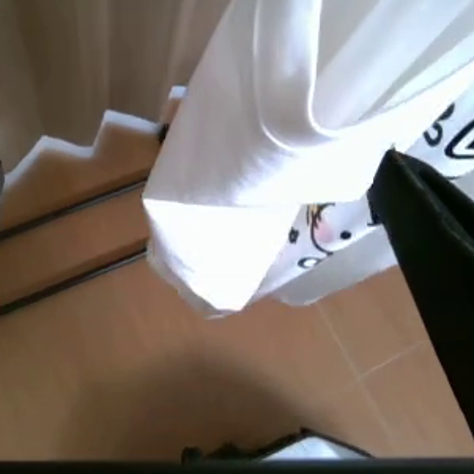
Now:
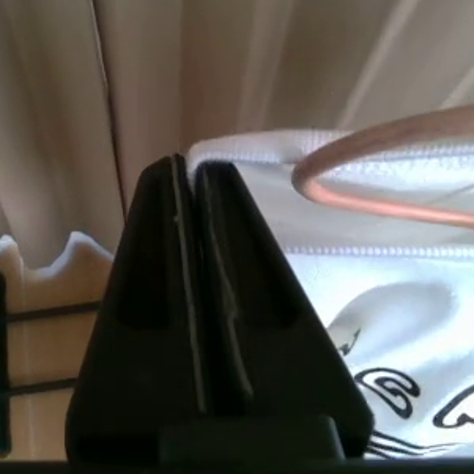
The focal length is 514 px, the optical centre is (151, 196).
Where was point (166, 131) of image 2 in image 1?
[11, 54]
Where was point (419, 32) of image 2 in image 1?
out of view
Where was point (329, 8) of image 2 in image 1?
out of view
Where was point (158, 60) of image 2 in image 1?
out of view
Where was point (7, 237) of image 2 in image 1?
out of view
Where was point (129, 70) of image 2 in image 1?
out of view
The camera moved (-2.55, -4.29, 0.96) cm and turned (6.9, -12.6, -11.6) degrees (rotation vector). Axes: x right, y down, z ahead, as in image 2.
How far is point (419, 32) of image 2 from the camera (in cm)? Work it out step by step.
Match in image 1: out of view, so can't triangulate
Depth ≈ 78.9 cm
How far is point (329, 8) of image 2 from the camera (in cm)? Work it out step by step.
Match in image 1: out of view, so can't triangulate
Depth ≈ 73.3 cm
